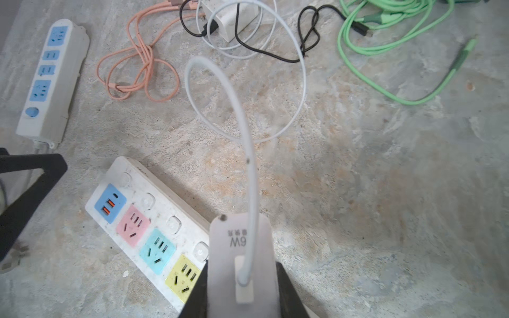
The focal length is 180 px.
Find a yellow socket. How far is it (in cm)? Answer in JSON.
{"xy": [183, 275], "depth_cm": 18.5}
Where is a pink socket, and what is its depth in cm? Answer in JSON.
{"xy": [133, 225], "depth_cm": 20.6}
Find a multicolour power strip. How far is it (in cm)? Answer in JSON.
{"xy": [165, 209], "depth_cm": 20.1}
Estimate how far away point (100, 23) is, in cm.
31.8
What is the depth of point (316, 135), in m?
0.211
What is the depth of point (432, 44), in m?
0.203
